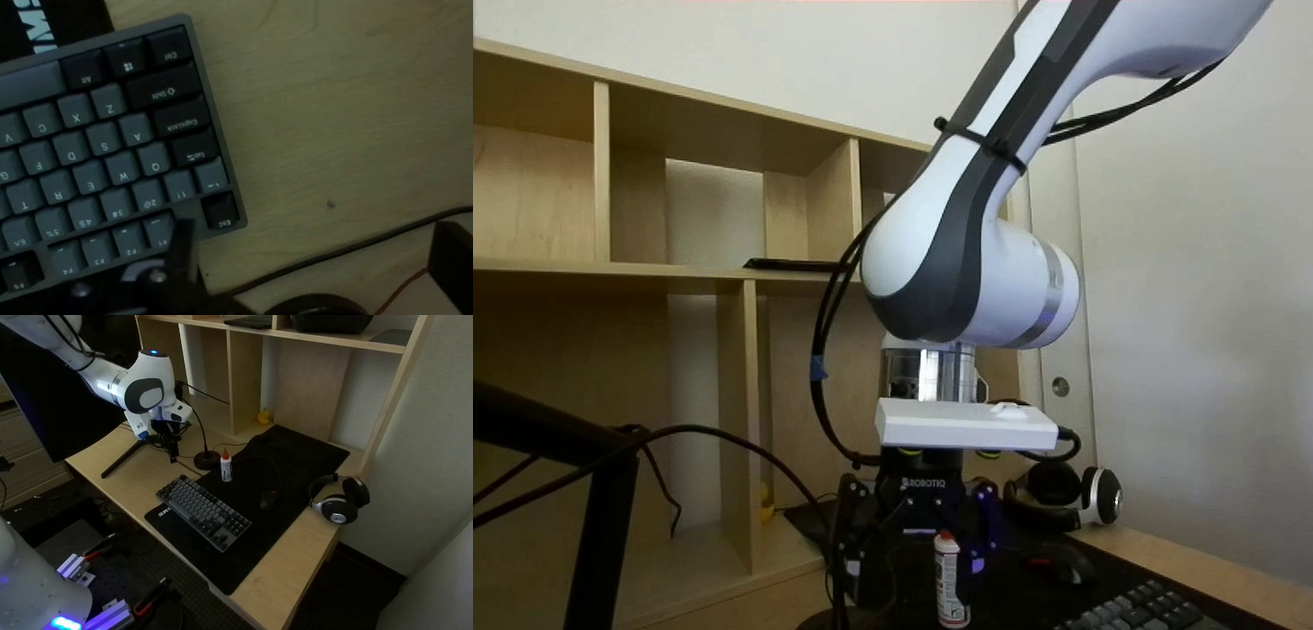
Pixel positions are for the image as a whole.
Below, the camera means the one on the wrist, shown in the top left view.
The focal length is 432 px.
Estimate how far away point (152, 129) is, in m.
0.253
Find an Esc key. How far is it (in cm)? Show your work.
Location: (220, 209)
Edge pixels: (216, 195), (225, 229)
Size in pixels = √((225 − 216)² + (229 − 195)²) = 35 px
Physical size ≈ 2.2 cm
Depth = focal length × physical size ÷ size in pixels = 432 × 2.2 ÷ 35 = 27.2 cm
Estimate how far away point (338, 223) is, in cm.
31.8
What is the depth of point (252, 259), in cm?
31.8
